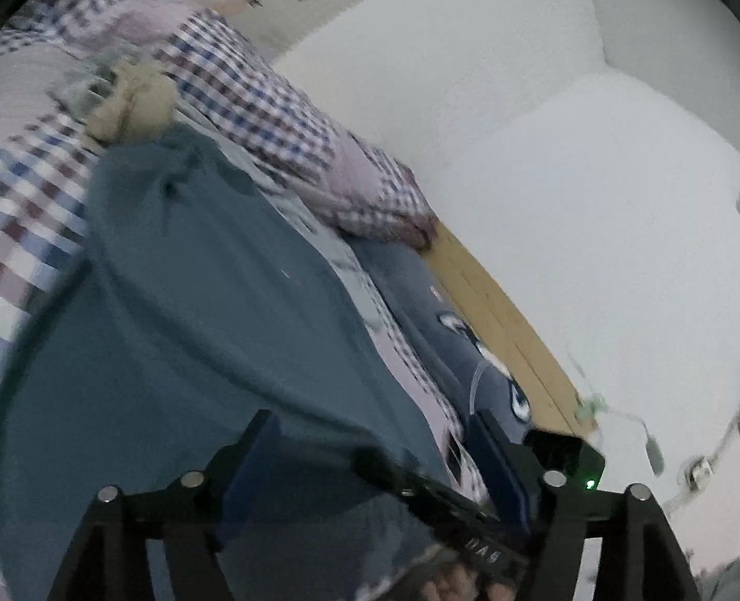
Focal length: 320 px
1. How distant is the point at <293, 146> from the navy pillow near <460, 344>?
76.5 cm
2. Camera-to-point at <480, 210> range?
151.2 cm
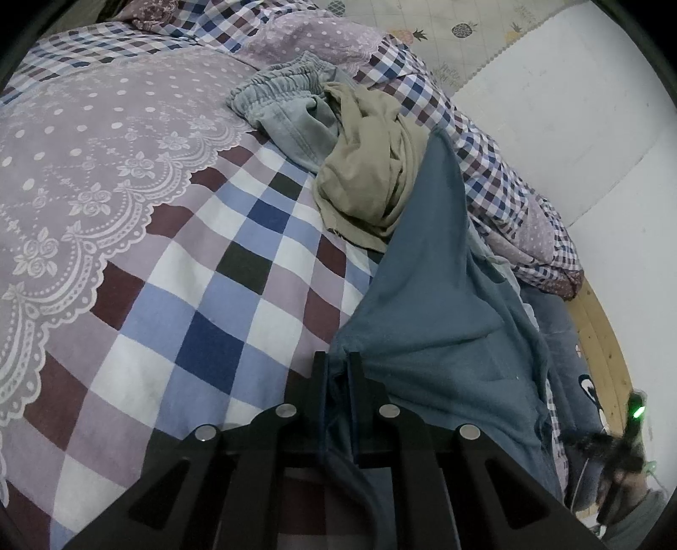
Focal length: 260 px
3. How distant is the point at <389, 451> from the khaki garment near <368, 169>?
18.8 cm
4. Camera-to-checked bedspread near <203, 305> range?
9.6 cm
